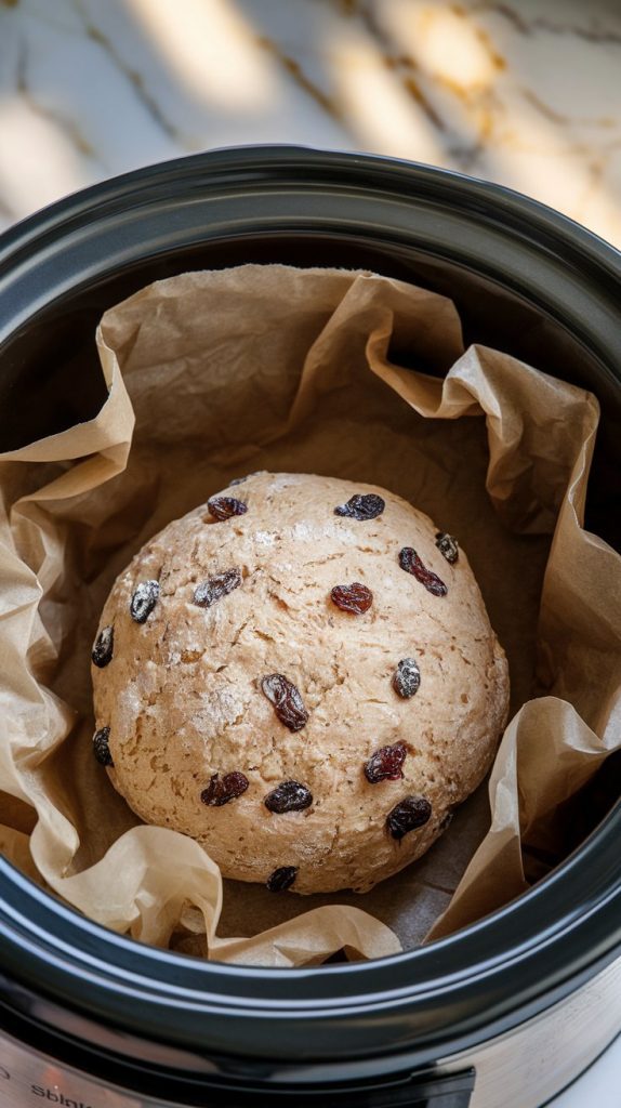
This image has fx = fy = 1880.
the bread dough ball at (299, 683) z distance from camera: 77 centimeters.
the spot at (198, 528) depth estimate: 81 centimeters.
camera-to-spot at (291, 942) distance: 72 centimeters.
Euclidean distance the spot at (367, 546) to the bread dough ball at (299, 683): 7 centimeters.
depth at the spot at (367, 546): 80 centimeters.
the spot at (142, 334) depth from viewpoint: 82 centimeters.
